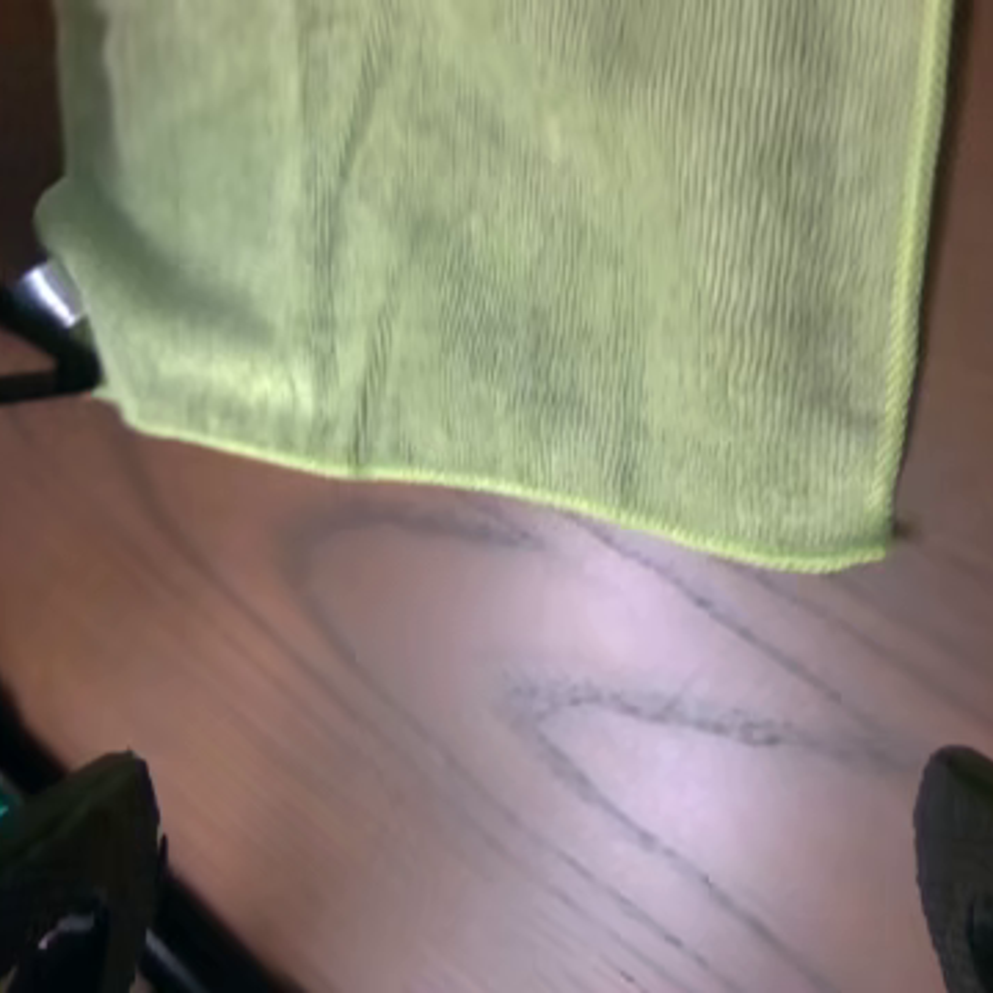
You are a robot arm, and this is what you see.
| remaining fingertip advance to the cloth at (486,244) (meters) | 0.17 |
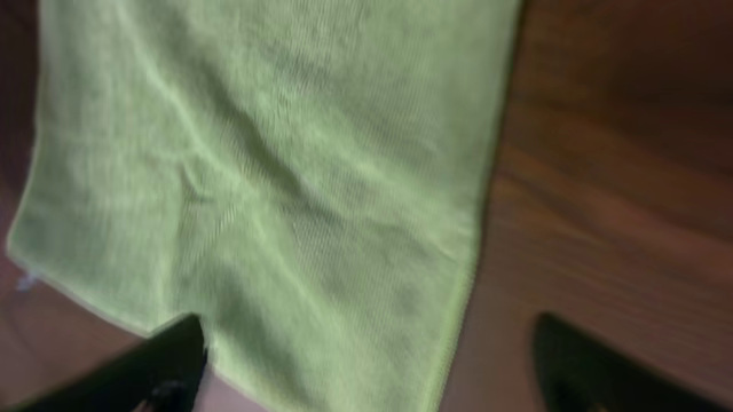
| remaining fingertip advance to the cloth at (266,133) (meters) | 0.14 |
